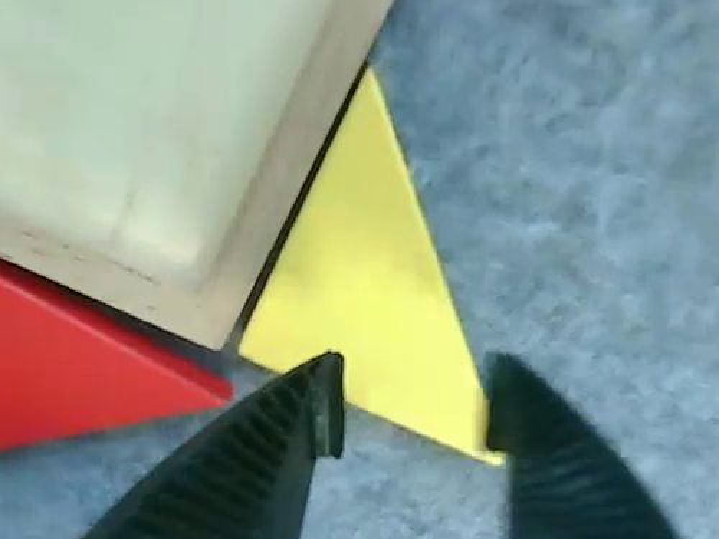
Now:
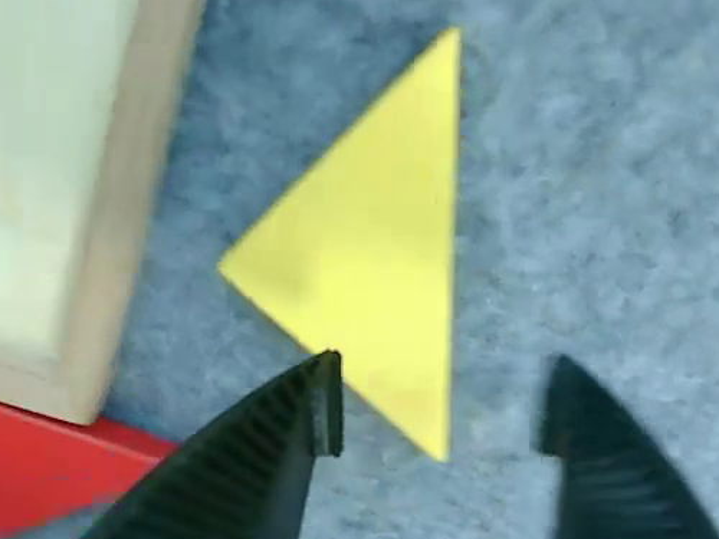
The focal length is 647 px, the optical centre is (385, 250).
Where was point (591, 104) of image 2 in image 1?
[702, 118]
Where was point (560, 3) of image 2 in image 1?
[694, 18]
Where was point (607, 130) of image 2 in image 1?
[710, 145]
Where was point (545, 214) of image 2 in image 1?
[637, 216]
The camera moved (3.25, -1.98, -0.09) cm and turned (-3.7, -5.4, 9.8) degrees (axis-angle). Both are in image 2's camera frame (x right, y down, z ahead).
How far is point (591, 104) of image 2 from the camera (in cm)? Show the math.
Match in image 1: (702, 118)
Lens distortion: small
Corrected for the turn = (702, 118) rotated by (3.7, 5.4, -9.8) degrees = (755, 4)
Shift in x = 755 - 591 = 164 px
Pixels from centre = 755 - 385 = 370 px
Depth = (focal length × move right - pixels from centre × move ahead) / shift = (647 × 3.25 - 370 × (-0.09)) / 164 = (2102.75 - (-33.3)) / 164 = 2136.05 / 164 = 13.0 cm
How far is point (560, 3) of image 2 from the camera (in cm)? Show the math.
Match in image 1: (694, 18)
Lens distortion: small
Corrected for the turn = (694, 18) rotated by (3.7, 5.4, -9.8) degrees = (731, -102)
Shift in x = 731 - 560 = 171 px
Pixels from centre = 731 - 385 = 346 px
Depth = (focal length × move right - pixels from centre × move ahead) / shift = (647 × 3.25 - 346 × (-0.09)) / 171 = (2102.75 - (-31.14)) / 171 = 2133.89 / 171 = 12.5 cm
